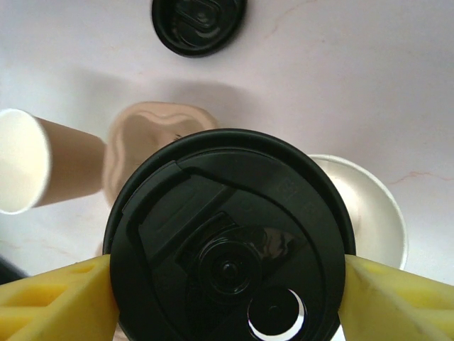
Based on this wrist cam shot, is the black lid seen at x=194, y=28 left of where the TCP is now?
Yes
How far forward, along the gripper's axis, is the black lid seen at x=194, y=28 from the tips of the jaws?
22.6 centimetres
